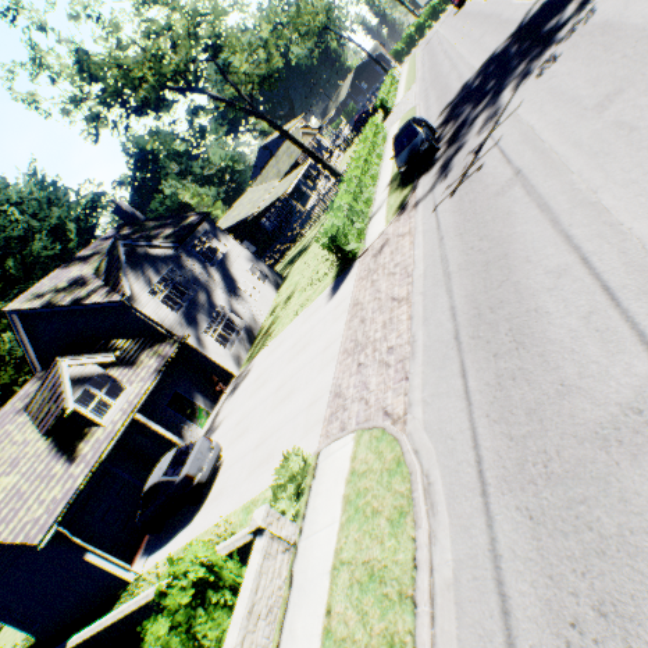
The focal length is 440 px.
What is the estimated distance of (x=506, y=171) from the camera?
1176 centimetres

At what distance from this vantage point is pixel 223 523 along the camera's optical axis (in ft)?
43.2

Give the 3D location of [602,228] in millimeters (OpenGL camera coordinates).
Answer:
(4715, 1625, -7220)

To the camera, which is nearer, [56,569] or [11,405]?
[56,569]

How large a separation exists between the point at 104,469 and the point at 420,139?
64.9ft

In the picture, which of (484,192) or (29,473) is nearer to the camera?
(484,192)

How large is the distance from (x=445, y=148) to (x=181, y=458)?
16.1 m

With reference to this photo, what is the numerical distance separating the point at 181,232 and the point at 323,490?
2247cm

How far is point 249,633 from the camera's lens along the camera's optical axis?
25.6 ft

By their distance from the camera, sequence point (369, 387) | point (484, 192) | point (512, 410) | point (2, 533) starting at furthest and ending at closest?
point (2, 533) → point (484, 192) → point (369, 387) → point (512, 410)

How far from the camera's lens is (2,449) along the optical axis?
1899 cm

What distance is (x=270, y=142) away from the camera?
233ft

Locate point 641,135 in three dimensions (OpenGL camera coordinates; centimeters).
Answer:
(594, 353, -780)

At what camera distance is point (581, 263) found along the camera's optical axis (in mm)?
7144

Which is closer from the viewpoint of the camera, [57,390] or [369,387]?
[369,387]

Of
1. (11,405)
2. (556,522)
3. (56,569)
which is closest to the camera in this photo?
(556,522)

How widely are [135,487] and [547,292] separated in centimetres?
1933

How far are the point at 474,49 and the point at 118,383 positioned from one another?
29.0 meters

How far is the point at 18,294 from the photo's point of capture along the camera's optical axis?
46.9m

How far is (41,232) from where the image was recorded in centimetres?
5253

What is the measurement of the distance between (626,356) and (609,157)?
4.89 meters

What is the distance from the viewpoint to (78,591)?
18101 mm

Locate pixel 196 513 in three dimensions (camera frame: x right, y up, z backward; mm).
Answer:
(-4167, -6184, -15551)
